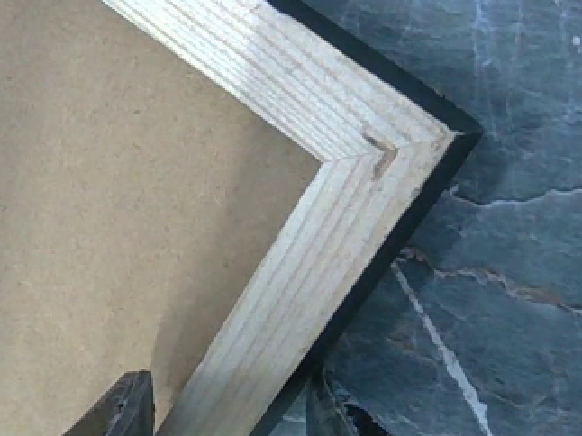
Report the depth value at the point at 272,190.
13.7 cm

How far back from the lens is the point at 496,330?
13.6 cm

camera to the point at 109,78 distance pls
14.9 cm

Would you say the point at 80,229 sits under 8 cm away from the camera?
no

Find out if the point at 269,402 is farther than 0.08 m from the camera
yes

